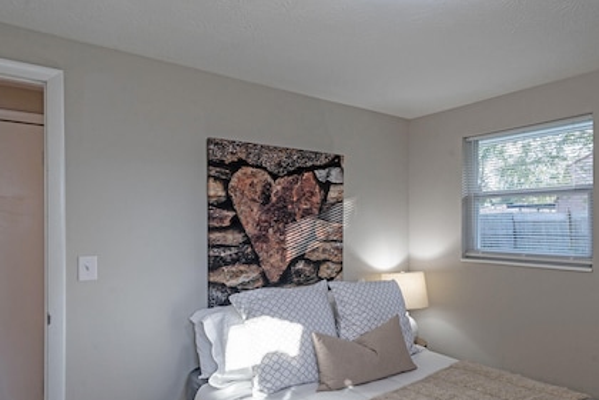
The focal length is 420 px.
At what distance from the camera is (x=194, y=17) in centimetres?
207

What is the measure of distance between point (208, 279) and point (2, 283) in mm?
1536

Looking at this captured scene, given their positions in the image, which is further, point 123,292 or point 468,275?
point 468,275

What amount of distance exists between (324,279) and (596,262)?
182cm

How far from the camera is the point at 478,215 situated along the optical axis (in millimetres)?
3179

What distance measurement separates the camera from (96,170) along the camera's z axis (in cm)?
236

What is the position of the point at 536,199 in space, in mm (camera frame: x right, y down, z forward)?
(1671, -5, 2783)

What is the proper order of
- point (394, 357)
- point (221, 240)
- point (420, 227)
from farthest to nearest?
point (420, 227) → point (221, 240) → point (394, 357)

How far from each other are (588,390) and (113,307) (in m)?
2.87

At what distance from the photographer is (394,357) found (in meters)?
2.26

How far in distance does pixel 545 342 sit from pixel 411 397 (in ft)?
4.20

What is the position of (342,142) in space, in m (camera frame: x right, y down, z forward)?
(0.36, -0.45, 3.32)

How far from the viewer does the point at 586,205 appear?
2.51 meters

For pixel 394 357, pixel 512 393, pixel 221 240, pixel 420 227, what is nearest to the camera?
pixel 512 393

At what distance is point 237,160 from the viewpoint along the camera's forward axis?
279 cm

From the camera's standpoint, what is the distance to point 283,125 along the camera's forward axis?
3.03 metres

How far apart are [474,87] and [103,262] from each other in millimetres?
2573

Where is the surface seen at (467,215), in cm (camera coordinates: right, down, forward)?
(135, 12, 322)

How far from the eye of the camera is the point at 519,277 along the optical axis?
275 cm

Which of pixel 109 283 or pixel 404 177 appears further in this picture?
pixel 404 177

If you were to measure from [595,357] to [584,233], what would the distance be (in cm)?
78

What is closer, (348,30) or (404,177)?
(348,30)

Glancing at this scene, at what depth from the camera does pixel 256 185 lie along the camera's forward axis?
2855 millimetres
